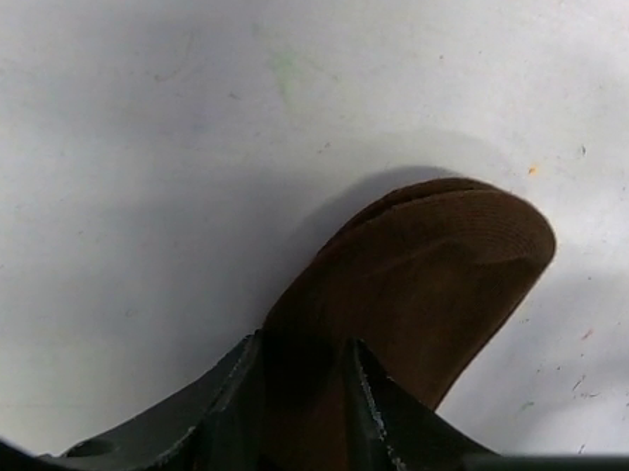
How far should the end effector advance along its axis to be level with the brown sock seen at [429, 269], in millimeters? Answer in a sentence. The fingertips would come level with the brown sock seen at [429, 269] after a forward move of 27 mm.
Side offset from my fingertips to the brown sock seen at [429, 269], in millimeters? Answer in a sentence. With respect to the gripper tips, the lateral displacement of the brown sock seen at [429, 269] is 37 mm to the right.
